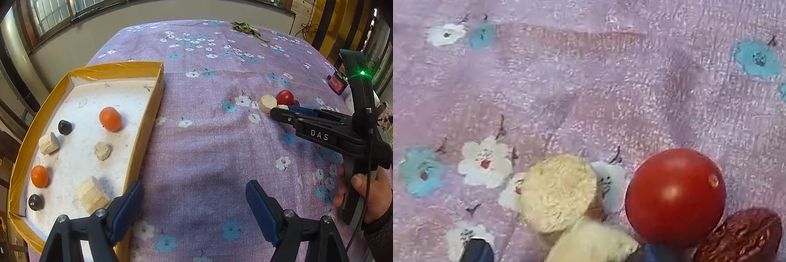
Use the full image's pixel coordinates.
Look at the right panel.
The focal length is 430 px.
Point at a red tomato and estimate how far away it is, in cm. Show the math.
Pixel: (675, 196)
Endpoints: (626, 191), (725, 203)
Span in the image = √((725 − 626)² + (203 − 191)²) = 100 px
Actual span ≈ 2.9 cm
Distance from the camera = focal length × actual span ÷ span in the image = 430 × 2.9 ÷ 100 = 12.5 cm
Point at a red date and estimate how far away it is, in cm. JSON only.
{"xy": [739, 247], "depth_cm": 11.3}
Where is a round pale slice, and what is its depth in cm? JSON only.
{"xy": [560, 194], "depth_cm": 13.7}
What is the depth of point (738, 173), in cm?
14.1
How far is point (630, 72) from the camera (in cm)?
18.0
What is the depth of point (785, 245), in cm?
12.1
